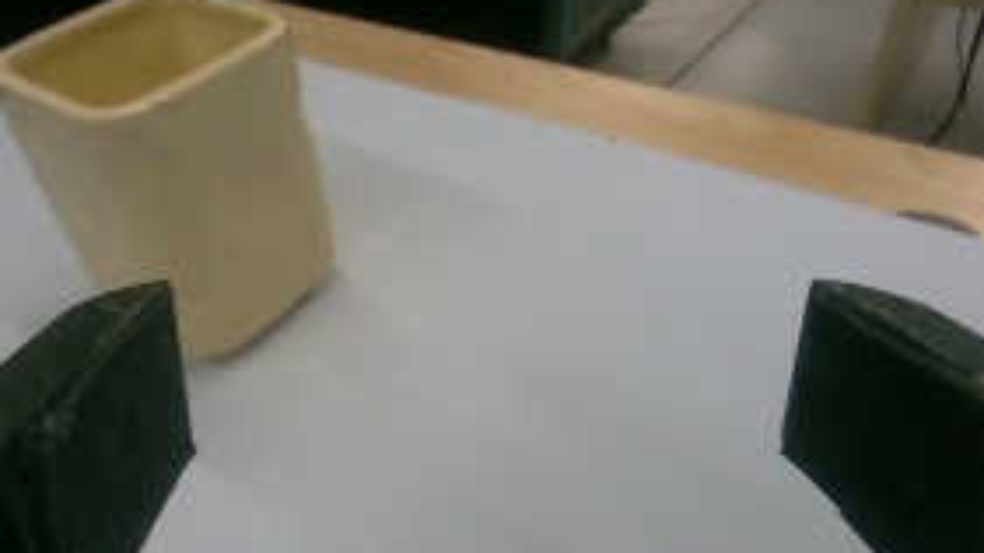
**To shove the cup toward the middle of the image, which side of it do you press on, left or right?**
Left

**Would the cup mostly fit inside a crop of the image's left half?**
Yes

